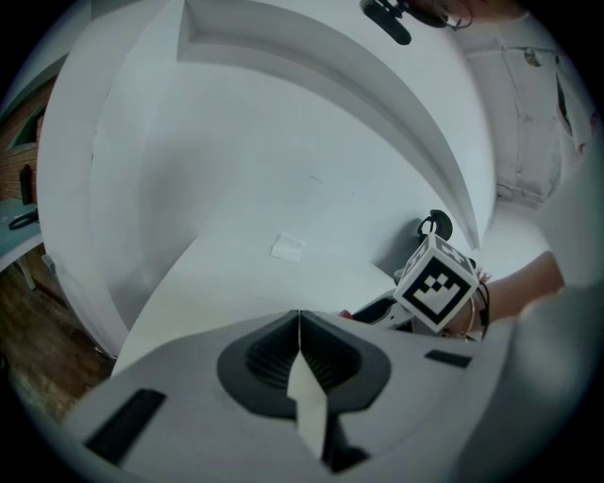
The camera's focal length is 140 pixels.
Camera distance of the tag @ column 286, row 248? Answer: about 20.5 inches
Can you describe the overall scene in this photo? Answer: A wide-angle view looks past a gripper with dark jaws toward a mostly white surface and white walls. On the right, a person's arm reaches in near a cube with black-and-white square markers. A wooden floor and part of a table are visible at the left edge.
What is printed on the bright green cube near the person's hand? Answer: The cube is white rather than green, and it has black-and-white square marker patterns on it.
what depth is the spot at pixel column 190, row 176 at Answer: about 13.0 inches
From where this photo was taken, how far away is the spot at pixel column 266, row 241? Answer: about 19.3 inches
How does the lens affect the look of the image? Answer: It is a fisheye-style view, with curved lines and dark, rounded corners.
